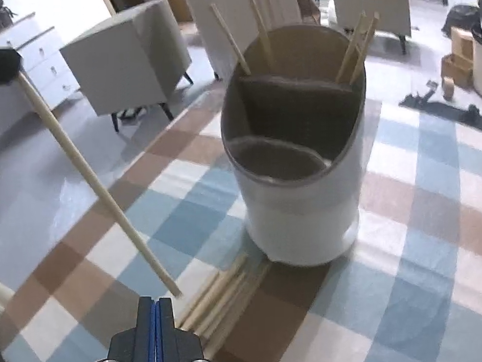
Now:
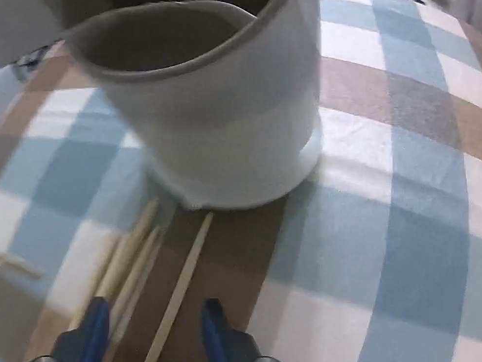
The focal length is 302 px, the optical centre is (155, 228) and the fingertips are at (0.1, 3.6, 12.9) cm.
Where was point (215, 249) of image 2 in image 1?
[279, 289]
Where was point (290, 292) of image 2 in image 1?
[322, 322]
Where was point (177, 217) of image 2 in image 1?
[260, 266]
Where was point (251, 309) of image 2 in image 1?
[296, 330]
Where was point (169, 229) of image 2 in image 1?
[254, 273]
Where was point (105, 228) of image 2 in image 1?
[209, 267]
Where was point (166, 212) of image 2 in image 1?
[252, 262]
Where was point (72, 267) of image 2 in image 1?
[181, 288]
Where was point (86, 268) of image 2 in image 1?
[192, 290]
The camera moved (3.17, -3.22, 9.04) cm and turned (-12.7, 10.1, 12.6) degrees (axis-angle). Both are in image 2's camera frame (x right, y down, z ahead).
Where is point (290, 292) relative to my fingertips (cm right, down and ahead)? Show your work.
Match in image 1: (322, 322)
Lens distortion: noticeable, but triangulation still works here
Corrected for the turn = (322, 322) rotated by (12.7, -10.1, -12.6) degrees = (262, 220)
Disparity in y = 220 - 292 = -72 px
Pixels from centre = 220 - 228 = -8 px
Depth = (focal length * move down - pixels from centre * move ahead) / disparity = (302 * (-3.22) - (-8) * 9.04) / (-72) = (-972.44 - (-72.32)) / (-72) = -900.12 / (-72) = 12.5 cm
Right of the camera ≈ 6.1 cm
Down from the camera ≈ 2.9 cm
From the fingertips = (right, down, depth) - fingertips = (6.1, 2.9, 12.5) - (0.1, 3.6, 12.9) = (6.0, -0.7, -0.4) cm
Between the fingers? no
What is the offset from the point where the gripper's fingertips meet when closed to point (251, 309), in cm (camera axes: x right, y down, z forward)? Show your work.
Match in image 1: (296, 330)
Lens distortion: noticeable, but triangulation still works here
Corrected for the turn = (296, 330) rotated by (12.7, -10.1, -12.6) degrees = (242, 232)
Disparity in y = 232 - 309 = -77 px
Pixels from centre = 232 - 228 = 4 px
Depth = (focal length * move down - pixels from centre * move ahead) / disparity = (302 * (-3.22) - 4 * 9.04) / (-77) = (-972.44 - 36.16) / (-77) = -1008.6 / (-77) = 13.1 cm
Right of the camera ≈ 4.4 cm
Down from the camera ≈ 3.7 cm
From the fingertips = (right, down, depth) - fingertips = (4.4, 3.7, 13.1) - (0.1, 3.6, 12.9) = (4.3, 0.1, 0.2) cm
Between the fingers? maybe
